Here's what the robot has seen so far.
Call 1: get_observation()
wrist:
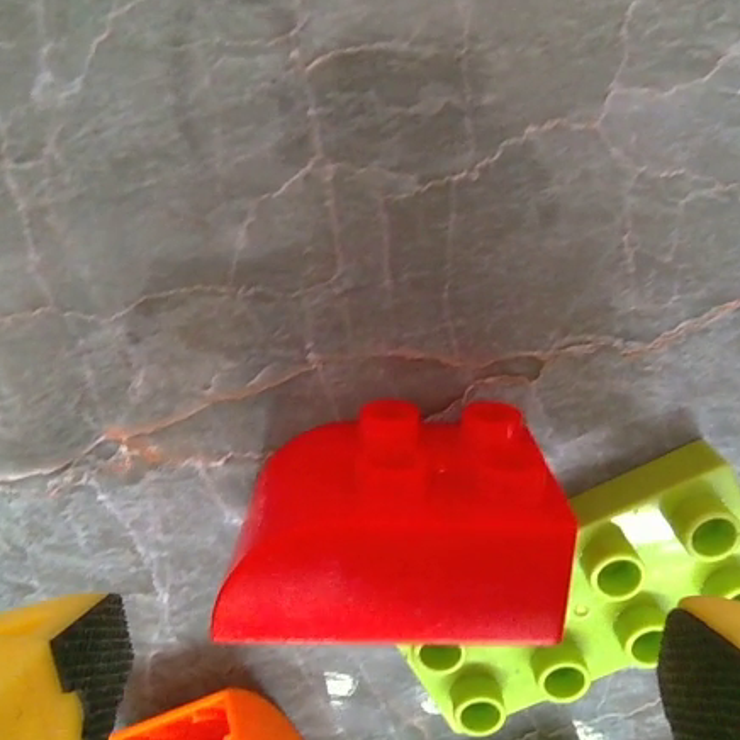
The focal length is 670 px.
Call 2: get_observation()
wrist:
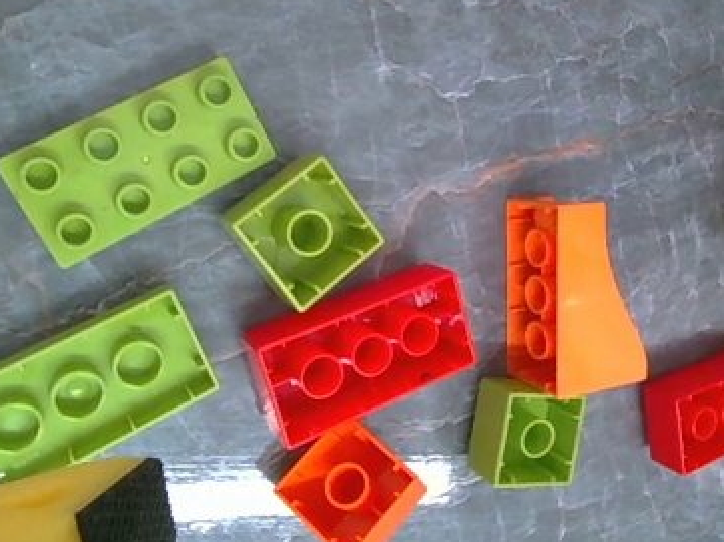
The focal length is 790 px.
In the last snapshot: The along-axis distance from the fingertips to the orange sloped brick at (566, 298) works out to 14.7 centimetres.
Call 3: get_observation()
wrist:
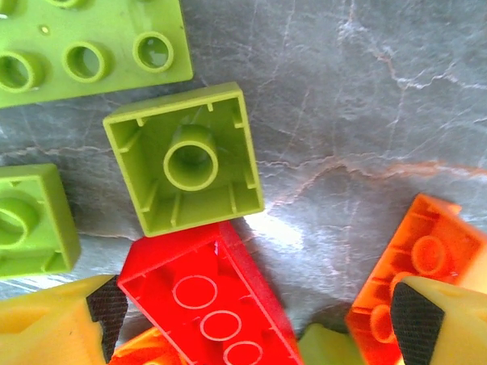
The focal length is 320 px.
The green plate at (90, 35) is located 8.0 centimetres from the end effector's fingertips.
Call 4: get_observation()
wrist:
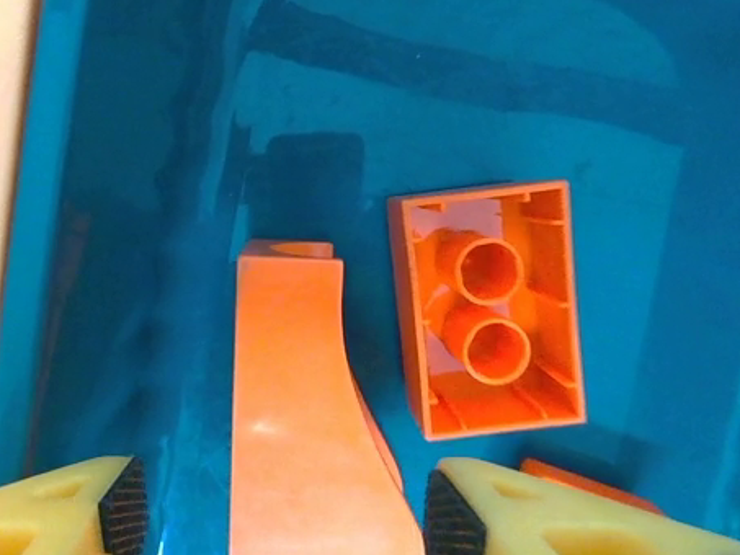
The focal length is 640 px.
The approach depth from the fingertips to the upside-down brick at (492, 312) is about 4.6 centimetres.
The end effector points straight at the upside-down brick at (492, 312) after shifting 4.3 centimetres to the right and 0.2 centimetres up.
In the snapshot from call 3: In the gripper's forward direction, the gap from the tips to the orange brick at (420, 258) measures 1.6 centimetres.
